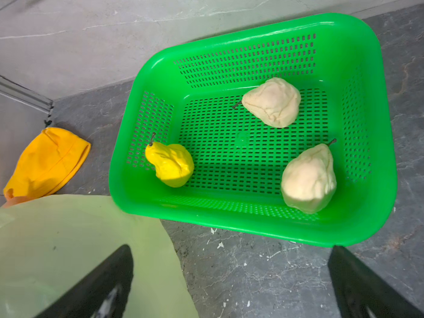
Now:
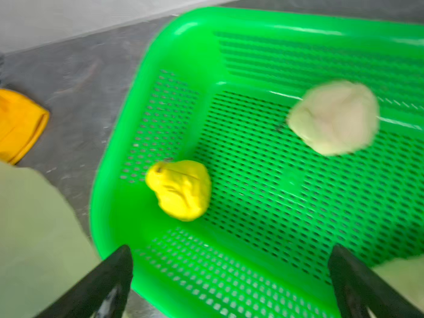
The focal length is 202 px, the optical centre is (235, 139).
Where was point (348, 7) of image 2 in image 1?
hidden
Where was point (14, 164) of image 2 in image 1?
[59, 189]
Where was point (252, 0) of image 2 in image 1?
hidden
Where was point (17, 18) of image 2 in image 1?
[71, 73]
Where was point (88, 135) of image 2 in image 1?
hidden
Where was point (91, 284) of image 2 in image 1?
on the gripper
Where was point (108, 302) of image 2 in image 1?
on the gripper
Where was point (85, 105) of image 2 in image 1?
hidden
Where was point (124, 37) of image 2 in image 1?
hidden
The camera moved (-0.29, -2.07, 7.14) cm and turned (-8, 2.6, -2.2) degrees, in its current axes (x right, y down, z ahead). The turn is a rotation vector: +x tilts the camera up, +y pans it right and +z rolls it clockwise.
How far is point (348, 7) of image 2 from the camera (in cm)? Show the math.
Match in image 1: hidden, so can't triangulate
Depth ≈ 26.9 cm
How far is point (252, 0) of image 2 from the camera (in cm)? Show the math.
Match in image 1: hidden, so can't triangulate
Depth ≈ 31.6 cm
